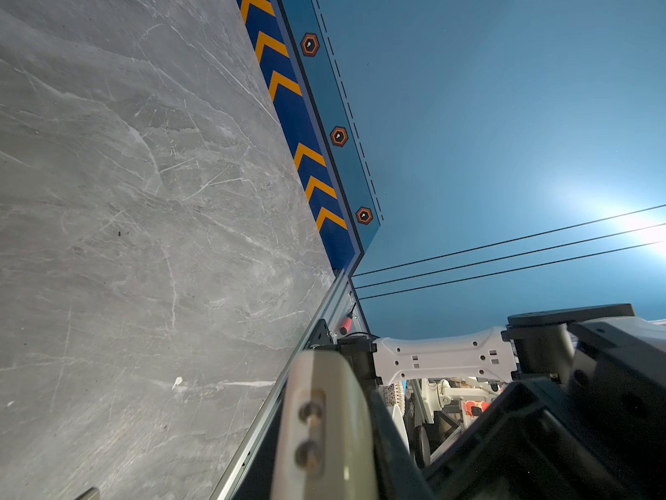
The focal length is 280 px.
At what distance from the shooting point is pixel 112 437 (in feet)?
0.796

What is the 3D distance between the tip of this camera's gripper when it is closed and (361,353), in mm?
394

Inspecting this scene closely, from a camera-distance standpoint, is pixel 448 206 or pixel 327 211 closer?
pixel 448 206

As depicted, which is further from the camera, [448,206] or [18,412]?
[448,206]

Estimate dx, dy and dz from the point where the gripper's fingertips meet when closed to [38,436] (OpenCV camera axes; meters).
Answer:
(-0.211, 0.077, 0.108)

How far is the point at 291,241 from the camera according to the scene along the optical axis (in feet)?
1.908

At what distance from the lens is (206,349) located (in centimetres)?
34.5

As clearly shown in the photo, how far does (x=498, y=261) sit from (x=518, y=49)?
16.56 inches

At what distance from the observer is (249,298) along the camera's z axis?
433 millimetres

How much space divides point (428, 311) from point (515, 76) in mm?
546

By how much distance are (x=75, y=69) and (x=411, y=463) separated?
1.325 ft

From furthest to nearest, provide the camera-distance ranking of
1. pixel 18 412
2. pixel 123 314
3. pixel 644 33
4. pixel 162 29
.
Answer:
pixel 644 33 > pixel 162 29 > pixel 123 314 > pixel 18 412

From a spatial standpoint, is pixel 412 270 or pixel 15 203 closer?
pixel 15 203

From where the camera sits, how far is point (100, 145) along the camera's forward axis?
0.279 metres

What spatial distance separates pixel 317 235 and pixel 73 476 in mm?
549

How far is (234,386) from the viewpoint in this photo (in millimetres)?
374

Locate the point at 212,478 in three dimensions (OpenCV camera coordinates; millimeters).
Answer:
(-136, 241, 319)

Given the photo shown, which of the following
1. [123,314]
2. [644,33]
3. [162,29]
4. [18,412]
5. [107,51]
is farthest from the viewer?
[644,33]

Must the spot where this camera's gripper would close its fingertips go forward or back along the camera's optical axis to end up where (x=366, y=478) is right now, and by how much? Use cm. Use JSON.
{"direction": "back", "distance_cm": 3.5}

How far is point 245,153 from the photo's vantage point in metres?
0.499

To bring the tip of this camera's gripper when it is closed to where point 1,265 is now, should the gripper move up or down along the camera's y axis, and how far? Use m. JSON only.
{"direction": "up", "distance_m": 0.039}

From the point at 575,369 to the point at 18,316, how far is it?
34.3cm

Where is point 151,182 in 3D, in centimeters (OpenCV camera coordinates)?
(-21.0, -7.3, 32.2)

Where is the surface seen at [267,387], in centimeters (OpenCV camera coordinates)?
(-9.9, 19.5, 42.8)

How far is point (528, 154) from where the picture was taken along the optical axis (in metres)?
0.594

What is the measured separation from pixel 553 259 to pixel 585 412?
0.686 m

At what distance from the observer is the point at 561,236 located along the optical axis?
24.86 inches
